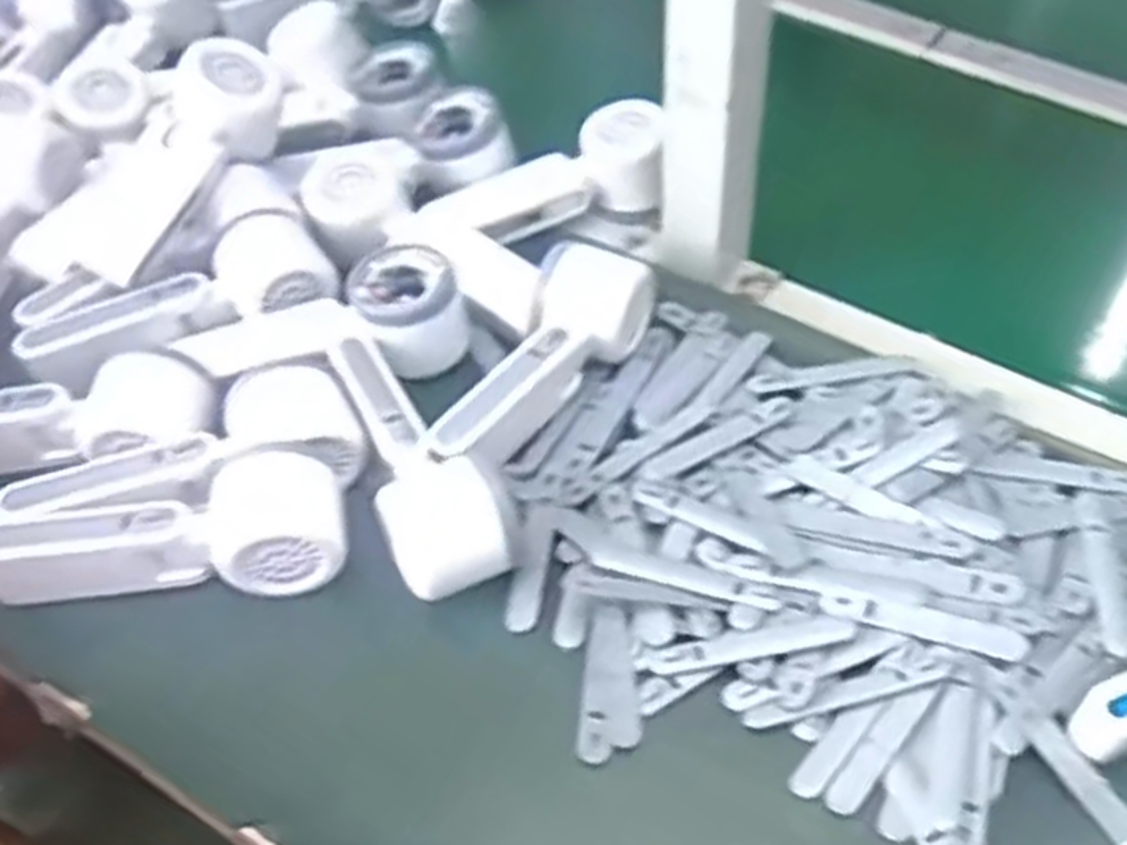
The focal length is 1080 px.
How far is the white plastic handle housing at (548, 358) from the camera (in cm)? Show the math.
Edges: (623, 255), (482, 461)
Real size ≈ 13.5 cm
Size in pixels = √((623 - 482)² + (461 - 255)²) = 250 px
Depth = focal length × real size / size in pixels = 1080 × 13.5 / 250 = 58.3 cm
